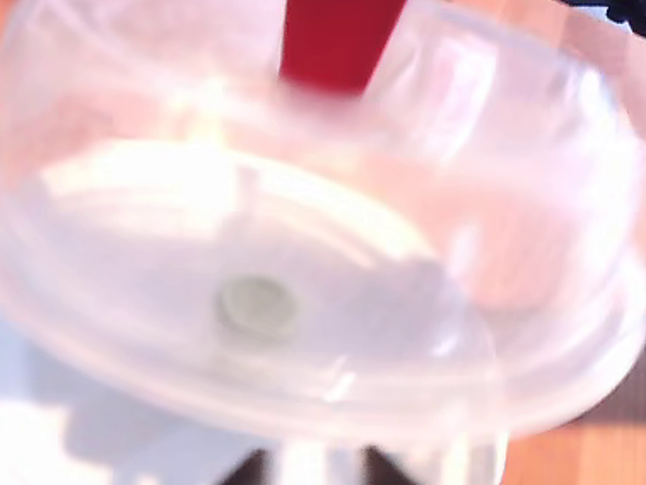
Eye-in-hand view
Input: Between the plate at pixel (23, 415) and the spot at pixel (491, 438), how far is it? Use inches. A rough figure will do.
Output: 6 in
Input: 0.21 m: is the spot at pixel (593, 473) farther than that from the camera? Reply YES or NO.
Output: YES
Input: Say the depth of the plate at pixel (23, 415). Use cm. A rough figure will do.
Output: 23 cm
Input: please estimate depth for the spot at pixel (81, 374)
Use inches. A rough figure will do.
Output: 10 in
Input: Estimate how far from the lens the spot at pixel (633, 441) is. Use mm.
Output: 312 mm
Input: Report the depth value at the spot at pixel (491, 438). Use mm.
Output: 269 mm
